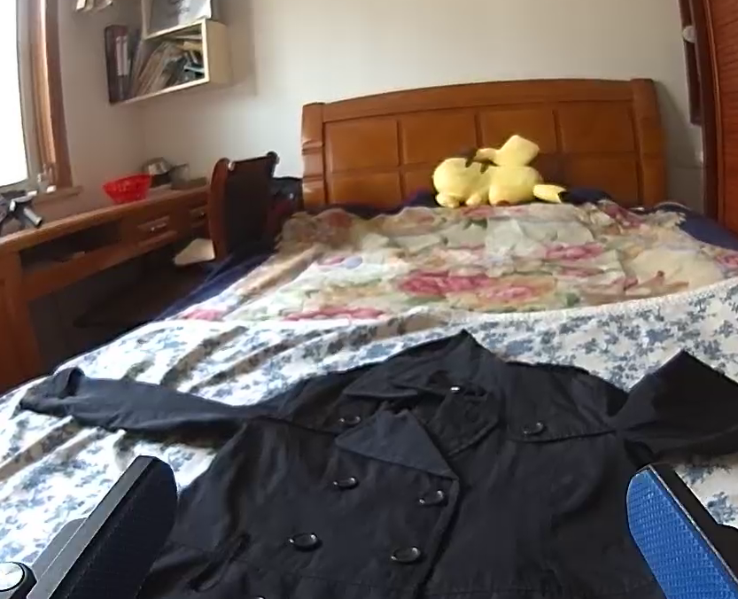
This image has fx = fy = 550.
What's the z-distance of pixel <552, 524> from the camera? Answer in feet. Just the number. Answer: 1.4
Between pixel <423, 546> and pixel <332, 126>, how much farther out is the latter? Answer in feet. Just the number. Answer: 5.9
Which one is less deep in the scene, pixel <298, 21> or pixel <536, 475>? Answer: pixel <536, 475>
